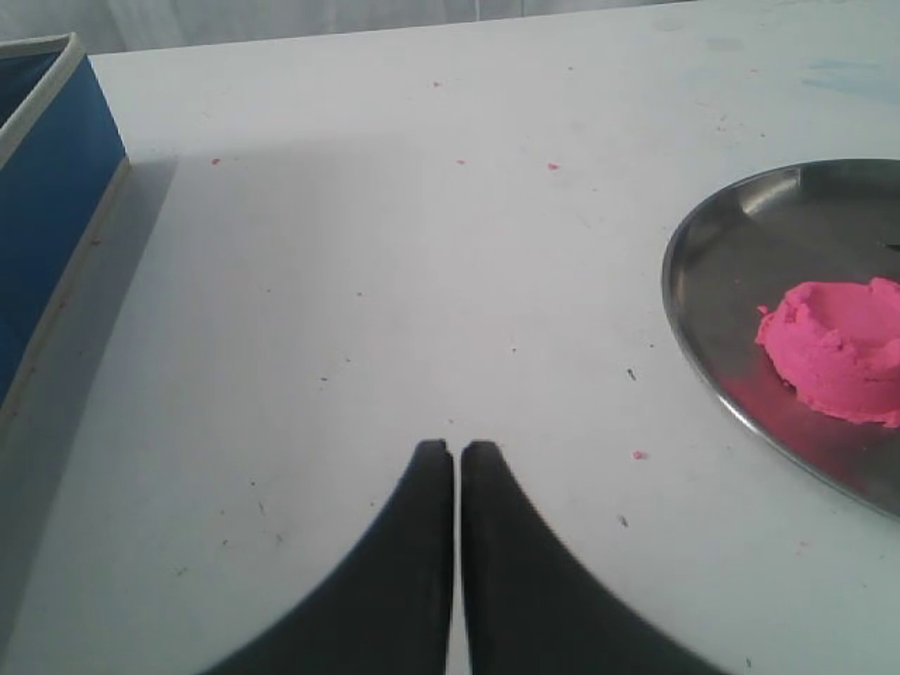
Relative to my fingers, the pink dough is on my right.
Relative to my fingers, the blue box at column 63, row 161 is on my left.
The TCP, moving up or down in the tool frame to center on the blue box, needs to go 0.8 centimetres up.
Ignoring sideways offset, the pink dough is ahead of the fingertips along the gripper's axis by 16.1 centimetres.
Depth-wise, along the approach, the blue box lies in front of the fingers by 31.2 centimetres.
